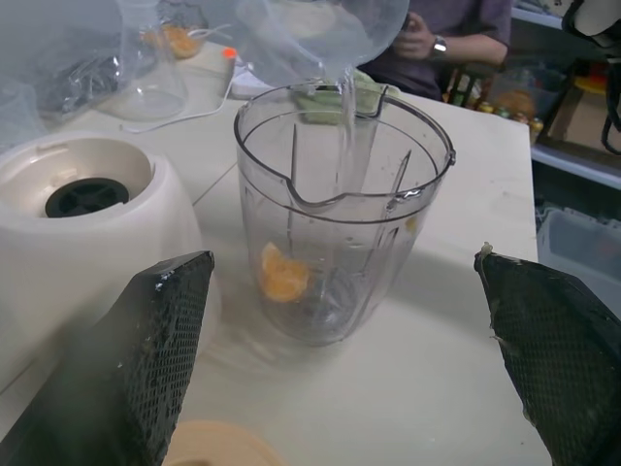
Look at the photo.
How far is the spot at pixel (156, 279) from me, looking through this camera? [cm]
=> 7.1 cm
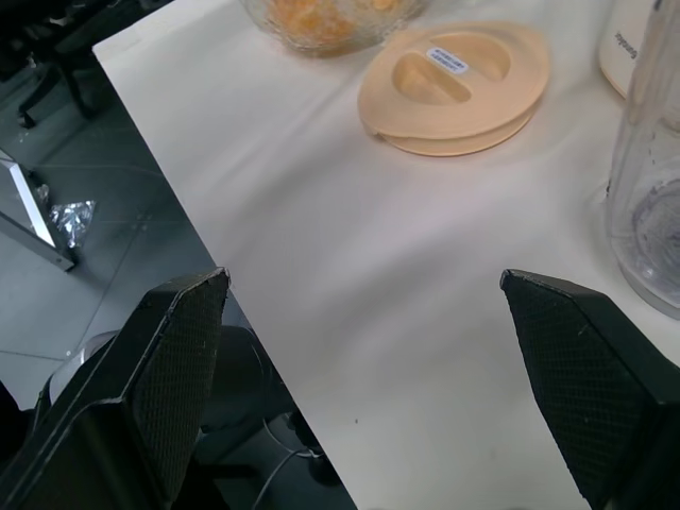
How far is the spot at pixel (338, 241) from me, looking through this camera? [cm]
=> 26.1 cm
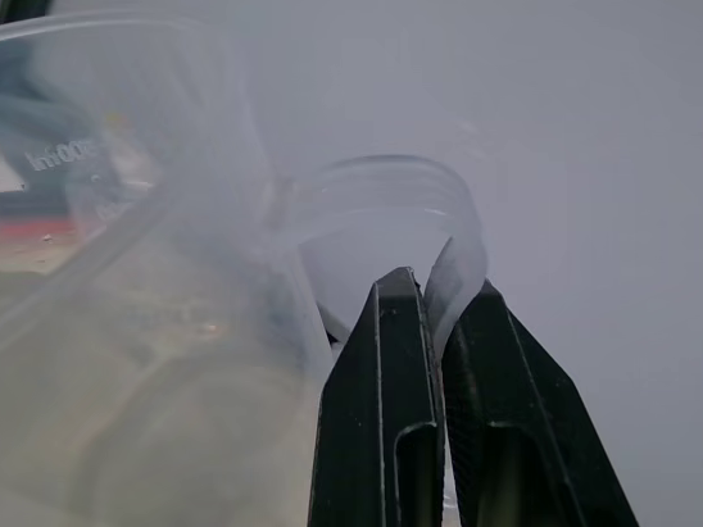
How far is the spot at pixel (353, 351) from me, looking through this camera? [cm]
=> 6.6 cm
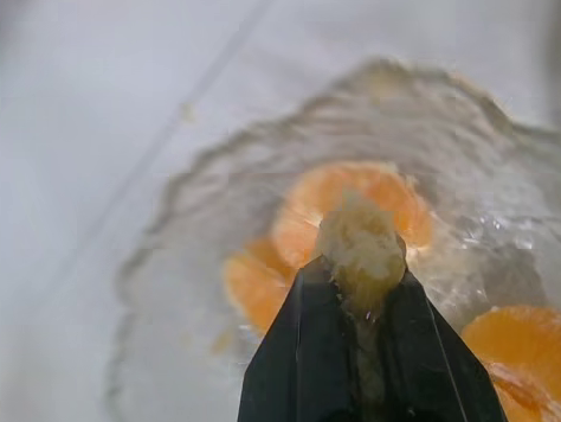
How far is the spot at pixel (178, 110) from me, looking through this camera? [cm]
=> 25.1 cm
